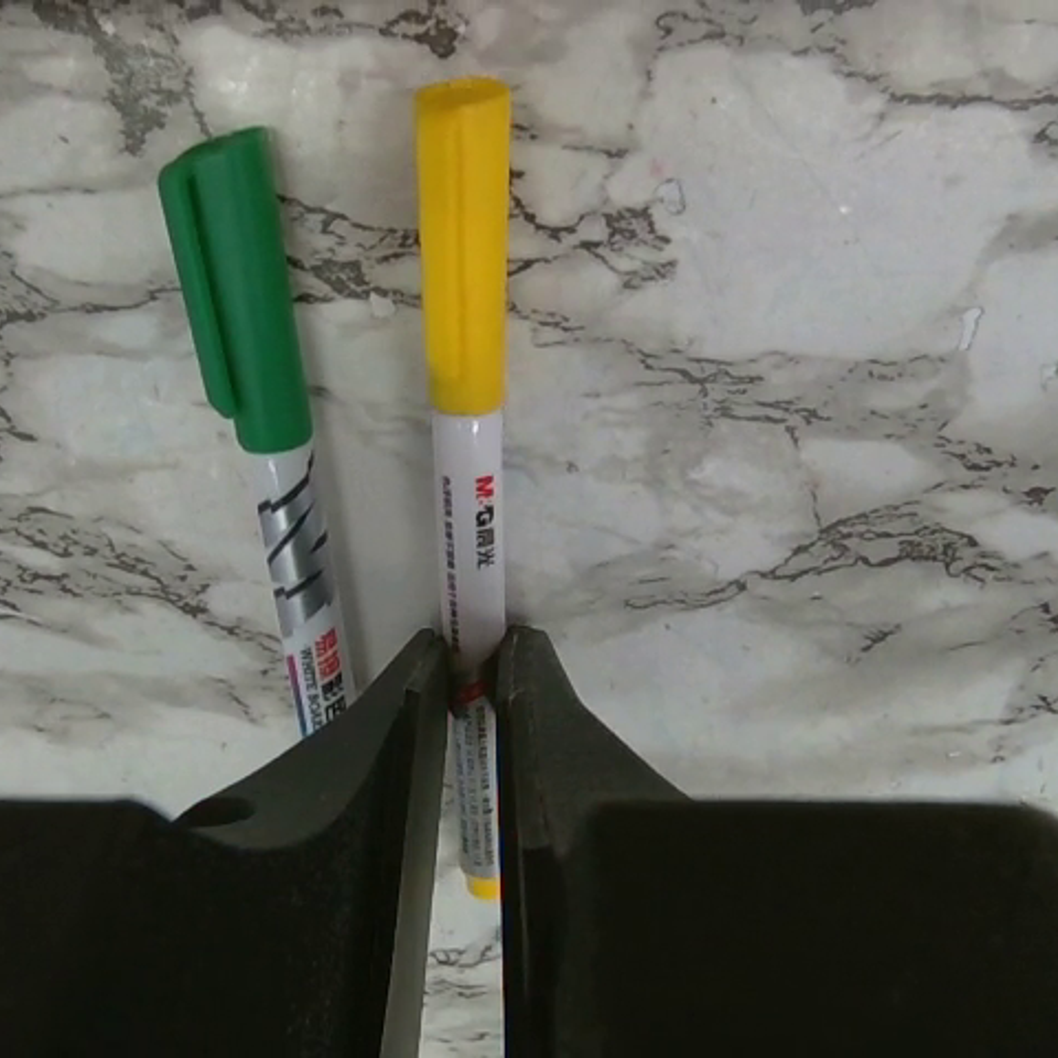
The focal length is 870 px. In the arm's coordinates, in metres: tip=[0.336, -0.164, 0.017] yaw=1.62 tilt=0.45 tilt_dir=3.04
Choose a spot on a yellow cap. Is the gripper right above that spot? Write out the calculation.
Yellow cap: at (463, 243)
Going straight down, the gripper lands at: (475, 648)
Offset right in the image ≈ -0.001 m
Offset up in the image ≈ 0.068 m
Image right, in the arm's axes = (cos(yaw), sin(yaw)) = (cos(1.62), sin(1.62)) = (-0.049, 0.999)
Image up, in the arm's axes = (-sin(yaw), cos(yaw)) = (-0.999, -0.049)
Move = offset right · image right + offset up · image up = -0.001 · (-0.049, 0.999) + 0.068 · (-0.999, -0.049) = (-0.068, -0.004) m
Target = tip + move = (0.336, -0.164) + (-0.068, -0.004) = (0.268, -0.168) m
Length of the move = √((-0.068)² + (-0.004)²) = 0.068 m
Lined up (within 0.02 m)? 0.068 ≥ 0.02, so no
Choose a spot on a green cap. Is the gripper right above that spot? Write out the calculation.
Green cap: at (236, 287)
Going straight down, the gripper lands at: (475, 648)
Offset right in the image ≈ -0.030 m
Offset up in the image ≈ 0.062 m
Image right, in the arm's axes = (cos(yaw), sin(yaw)) = (cos(1.62), sin(1.62)) = (-0.049, 0.999)
Image up, in the arm's axes = (-sin(yaw), cos(yaw)) = (-0.999, -0.049)
Move = offset right · image right + offset up · image up = -0.030 · (-0.049, 0.999) + 0.062 · (-0.999, -0.049) = (-0.060, -0.033) m
Target = tip + move = (0.336, -0.164) + (-0.060, -0.033) = (0.276, -0.197) m
Length of the move = √((-0.060)² + (-0.033)²) = 0.068 m
Lined up (within 0.02 m)? 0.068 ≥ 0.02, so no
